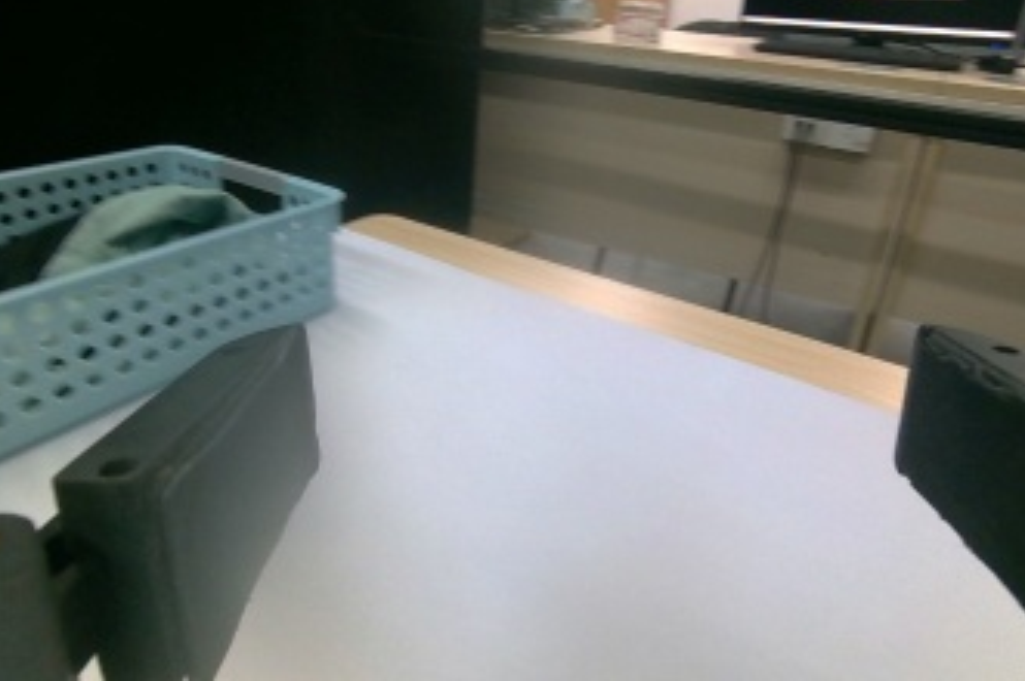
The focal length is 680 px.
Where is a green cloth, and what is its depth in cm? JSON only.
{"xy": [159, 215], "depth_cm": 39.4}
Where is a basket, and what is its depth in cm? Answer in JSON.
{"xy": [17, 363], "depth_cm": 31.2}
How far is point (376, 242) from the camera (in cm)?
58.5
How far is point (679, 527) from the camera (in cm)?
30.8
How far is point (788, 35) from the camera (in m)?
1.626
